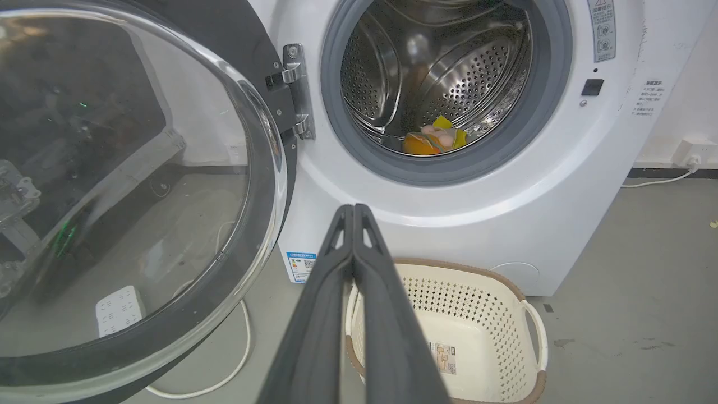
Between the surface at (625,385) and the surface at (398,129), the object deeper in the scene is the surface at (398,129).
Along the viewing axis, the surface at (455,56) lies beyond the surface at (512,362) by 0.210 m.
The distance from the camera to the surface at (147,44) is 0.192 m.
